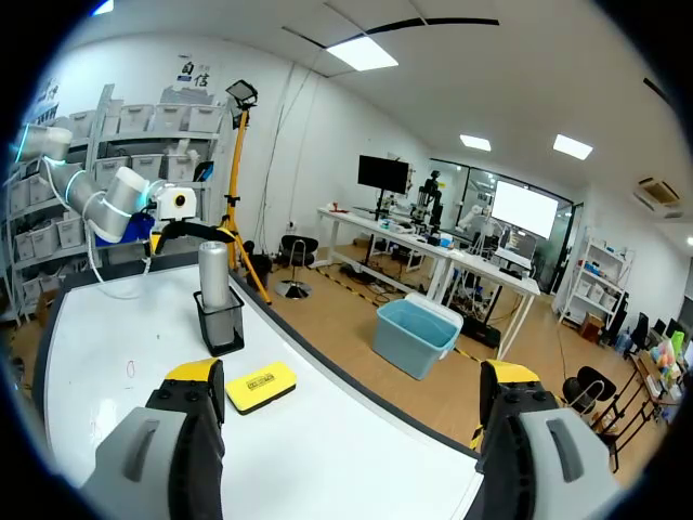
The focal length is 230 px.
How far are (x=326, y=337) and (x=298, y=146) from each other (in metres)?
2.364

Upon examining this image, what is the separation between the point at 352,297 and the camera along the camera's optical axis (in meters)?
2.322

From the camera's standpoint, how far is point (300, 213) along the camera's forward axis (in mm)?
3083

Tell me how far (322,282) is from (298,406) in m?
2.251

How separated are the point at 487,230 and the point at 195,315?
2885mm

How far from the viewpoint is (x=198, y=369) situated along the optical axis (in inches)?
2.83

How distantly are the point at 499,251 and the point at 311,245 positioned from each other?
162.4 centimetres

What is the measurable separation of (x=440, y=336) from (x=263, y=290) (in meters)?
1.470

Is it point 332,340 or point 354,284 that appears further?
point 354,284

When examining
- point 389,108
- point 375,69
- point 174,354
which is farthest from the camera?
point 389,108

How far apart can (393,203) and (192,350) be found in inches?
132.45

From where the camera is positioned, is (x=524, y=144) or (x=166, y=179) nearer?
(x=166, y=179)

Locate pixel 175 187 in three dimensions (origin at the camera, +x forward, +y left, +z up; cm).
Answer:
(32.9, 34.4, 15.1)

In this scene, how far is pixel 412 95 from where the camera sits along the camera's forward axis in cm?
268.3

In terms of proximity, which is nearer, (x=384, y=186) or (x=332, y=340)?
(x=332, y=340)

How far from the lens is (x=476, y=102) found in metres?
2.214

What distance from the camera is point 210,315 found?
30.0 centimetres

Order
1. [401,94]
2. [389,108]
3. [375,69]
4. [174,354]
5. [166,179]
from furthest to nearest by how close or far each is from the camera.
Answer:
[389,108]
[401,94]
[375,69]
[166,179]
[174,354]

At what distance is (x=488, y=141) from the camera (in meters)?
3.402

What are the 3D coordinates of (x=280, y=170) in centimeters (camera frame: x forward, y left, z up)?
(260.1, 89.5, 118.7)

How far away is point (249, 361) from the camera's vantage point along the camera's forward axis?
35.0 centimetres

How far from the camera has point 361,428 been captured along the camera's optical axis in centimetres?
27.1

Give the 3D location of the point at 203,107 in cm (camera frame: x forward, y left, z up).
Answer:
(120.1, 119.2, 125.7)
